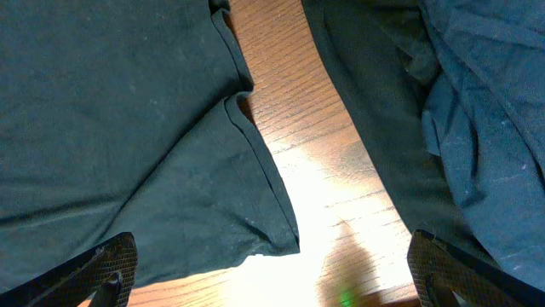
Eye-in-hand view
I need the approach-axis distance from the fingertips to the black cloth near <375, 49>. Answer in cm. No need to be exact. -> ~16 centimeters
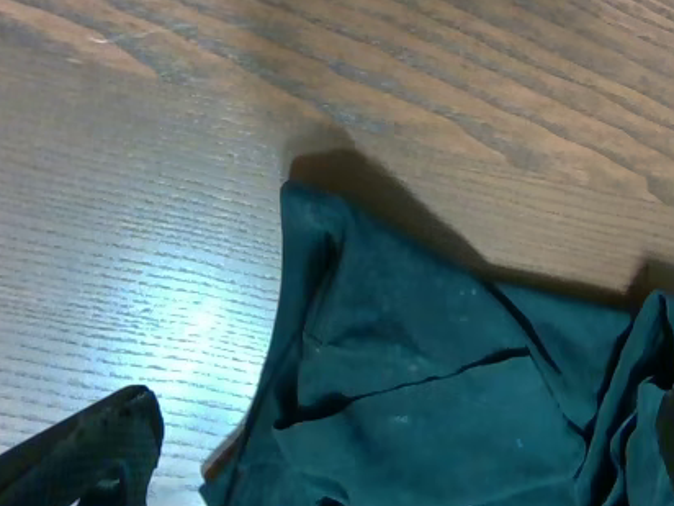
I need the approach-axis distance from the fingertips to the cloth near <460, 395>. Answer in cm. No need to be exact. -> ~12 centimeters
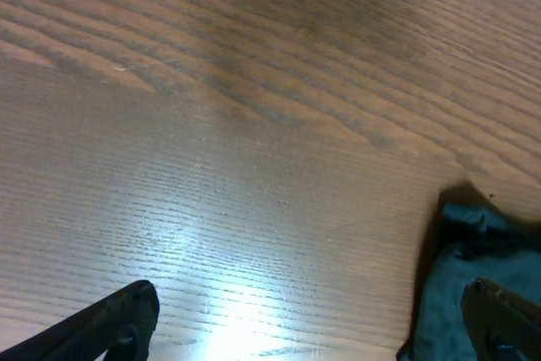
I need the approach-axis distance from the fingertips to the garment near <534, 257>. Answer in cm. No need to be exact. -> ~14 centimeters
